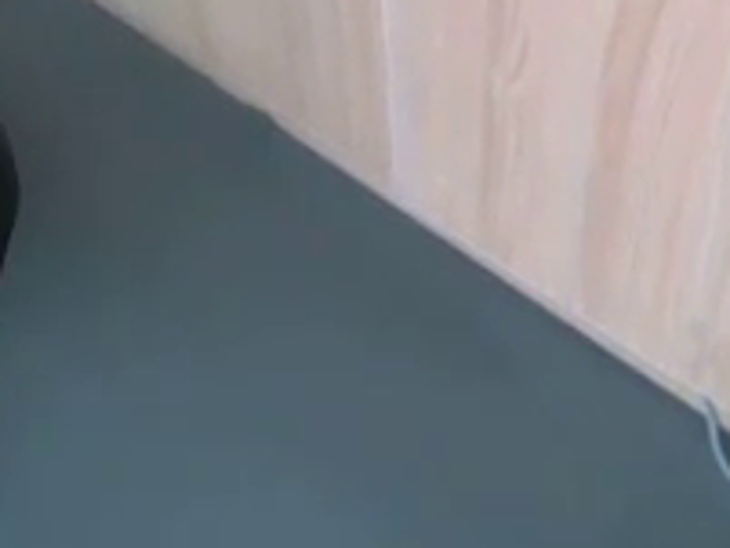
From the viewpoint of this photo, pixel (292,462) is 1.132m away.
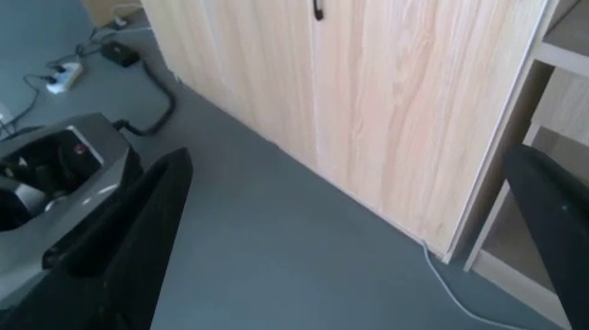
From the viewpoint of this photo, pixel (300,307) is 1.035m away.
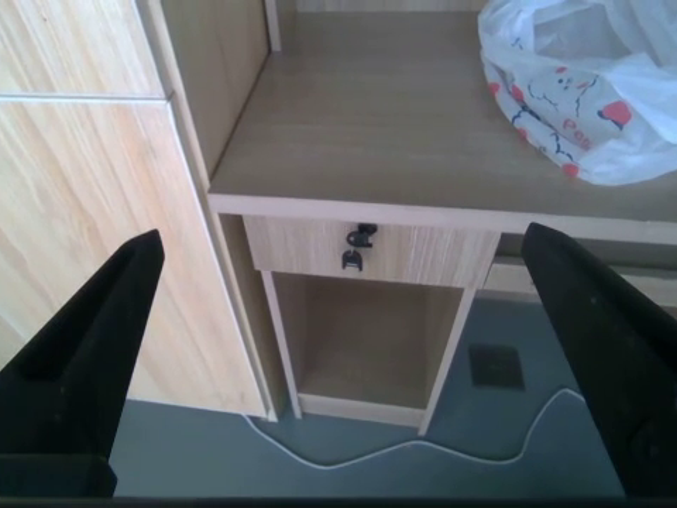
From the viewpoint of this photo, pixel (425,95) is 0.622m away.
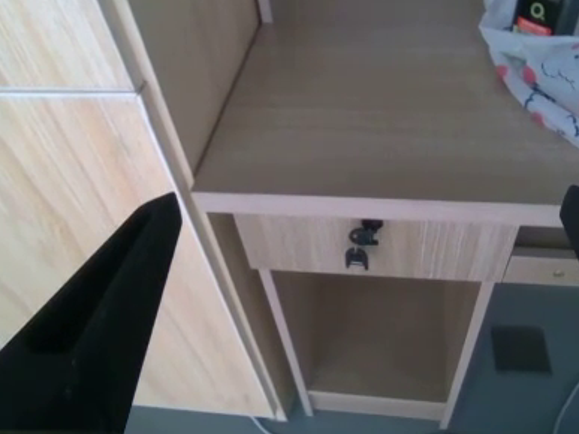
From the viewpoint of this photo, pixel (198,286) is 0.623m away.
